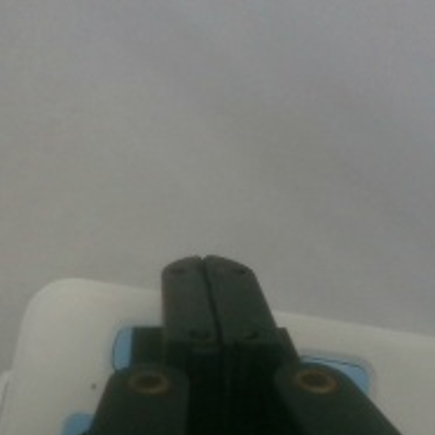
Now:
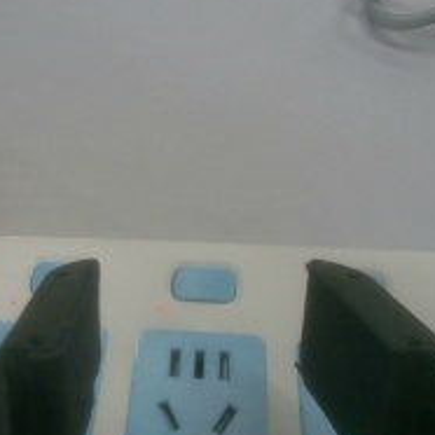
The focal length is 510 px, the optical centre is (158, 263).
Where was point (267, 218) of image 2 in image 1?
[384, 233]
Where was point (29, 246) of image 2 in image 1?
[107, 300]
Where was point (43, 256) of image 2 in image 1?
[125, 318]
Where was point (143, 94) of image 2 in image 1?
[237, 8]
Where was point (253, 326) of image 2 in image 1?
out of view
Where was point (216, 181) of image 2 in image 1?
[325, 168]
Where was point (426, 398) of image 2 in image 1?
on the gripper
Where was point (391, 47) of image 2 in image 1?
out of view
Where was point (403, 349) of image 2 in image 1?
on the gripper
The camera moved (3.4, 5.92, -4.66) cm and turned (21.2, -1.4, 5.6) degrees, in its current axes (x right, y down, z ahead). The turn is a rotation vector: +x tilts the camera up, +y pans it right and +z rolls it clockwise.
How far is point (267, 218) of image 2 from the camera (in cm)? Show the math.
Same point in image 1: (384, 233)
Lens distortion: small
Corrected for the turn = (384, 233) rotated by (-21.2, 1.4, -5.6) degrees = (414, 403)
Disparity in y = 403 − 218 = 185 px
Pixels from centre = 403 − 263 = 140 px
Depth = (focal length × move down − pixels from centre × move ahead) ÷ disparity = (510 × 5.92 − 140 × (-4.66)) ÷ 185 = (3019.2 − (-652.4)) ÷ 185 = 3671.6 ÷ 185 = 19.8 cm
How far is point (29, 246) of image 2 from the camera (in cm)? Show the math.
Same point in image 1: (107, 300)
Lens distortion: small
Corrected for the turn = (107, 300) rotated by (-21.2, 1.4, -5.6) degrees = (129, 509)
Disparity in y = 509 − 246 = 263 px
Pixels from centre = 509 − 263 = 246 px
Depth = (focal length × move down − pixels from centre × move ahead) ÷ disparity = (510 × 5.92 − 246 × (-4.66)) ÷ 263 = (3019.2 − (-1146.36)) ÷ 263 = 4165.56 ÷ 263 = 15.8 cm
